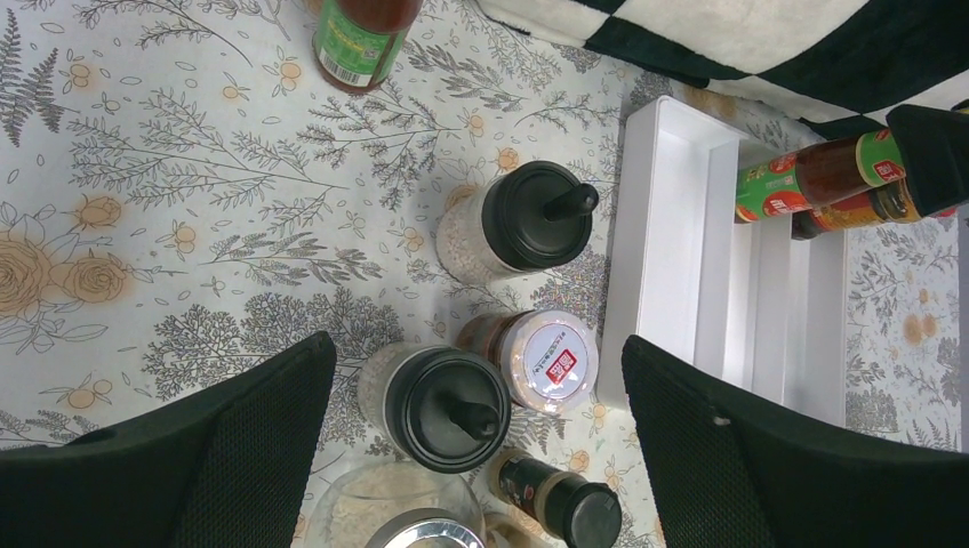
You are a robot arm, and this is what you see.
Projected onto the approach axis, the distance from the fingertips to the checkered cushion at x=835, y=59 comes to 30.7 cm.
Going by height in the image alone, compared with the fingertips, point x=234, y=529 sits lower.
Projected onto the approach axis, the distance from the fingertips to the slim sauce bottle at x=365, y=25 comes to 19.9 cm.
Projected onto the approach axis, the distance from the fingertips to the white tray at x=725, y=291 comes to 19.8 cm.
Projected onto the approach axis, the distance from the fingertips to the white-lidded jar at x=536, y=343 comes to 7.2 cm.
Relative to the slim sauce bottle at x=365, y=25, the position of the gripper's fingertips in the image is lower.
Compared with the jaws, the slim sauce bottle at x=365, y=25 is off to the left.
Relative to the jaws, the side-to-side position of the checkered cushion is 28.4 cm right.
